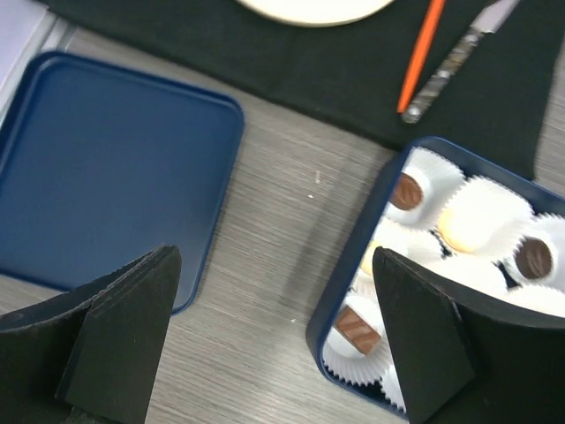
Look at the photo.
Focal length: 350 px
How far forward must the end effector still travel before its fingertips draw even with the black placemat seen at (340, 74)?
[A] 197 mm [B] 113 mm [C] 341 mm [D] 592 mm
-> A
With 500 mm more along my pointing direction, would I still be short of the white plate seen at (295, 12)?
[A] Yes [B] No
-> B
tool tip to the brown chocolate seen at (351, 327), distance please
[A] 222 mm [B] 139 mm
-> B
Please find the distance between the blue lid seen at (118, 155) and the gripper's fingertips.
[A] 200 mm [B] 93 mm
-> A
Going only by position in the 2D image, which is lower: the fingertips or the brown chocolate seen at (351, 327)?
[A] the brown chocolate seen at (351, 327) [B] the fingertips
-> A
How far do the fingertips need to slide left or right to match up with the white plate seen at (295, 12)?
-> Right: 16 mm.
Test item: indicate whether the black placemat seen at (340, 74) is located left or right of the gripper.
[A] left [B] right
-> B
